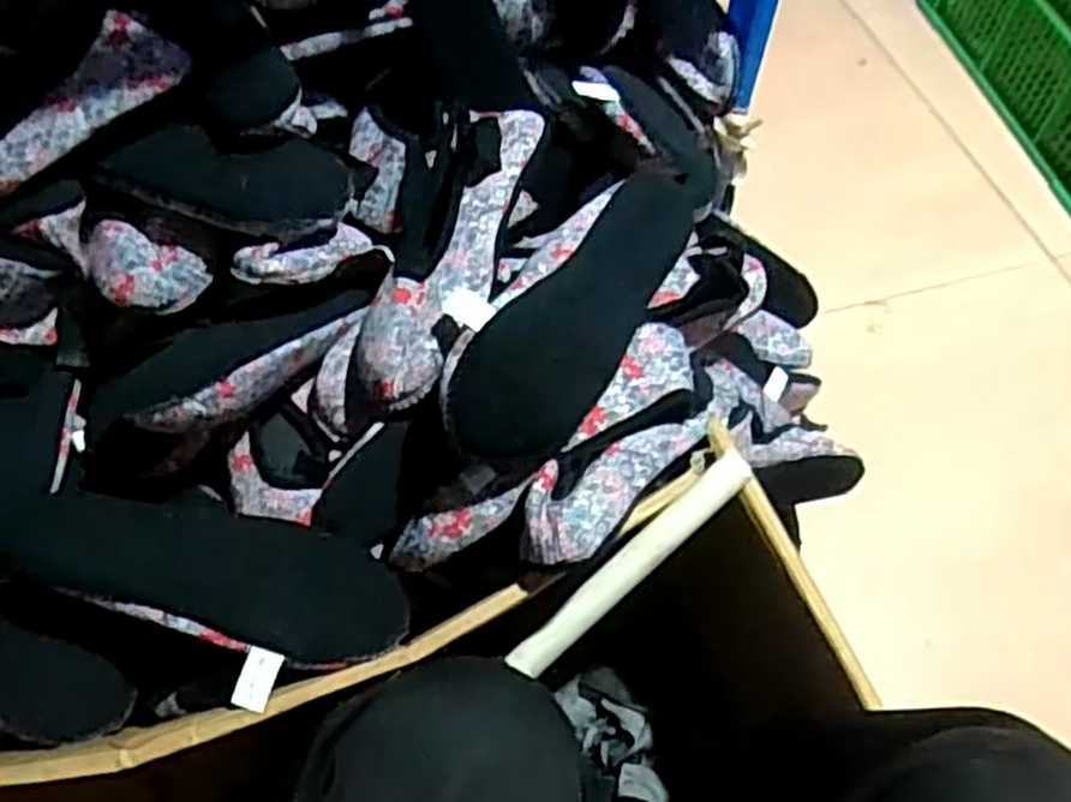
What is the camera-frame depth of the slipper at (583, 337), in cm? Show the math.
Edge pixels: (670, 178), (466, 457)
True span parallel to the image plane ≈ 24.2 cm
Span in the image = √((670 - 466)² + (457 - 178)²) = 346 px
Focal length ≈ 930 px
Distance = focal length × true span / span in the image = 930 × 24.2 / 346 = 65.0 cm
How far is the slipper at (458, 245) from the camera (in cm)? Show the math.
Edge pixels: (508, 112), (383, 412)
True span parallel to the image plane ≈ 23.6 cm
Span in the image = √((508 - 383)² + (412 - 112)²) = 325 px
Distance = focal length × true span / span in the image = 930 × 23.6 / 325 = 67.5 cm
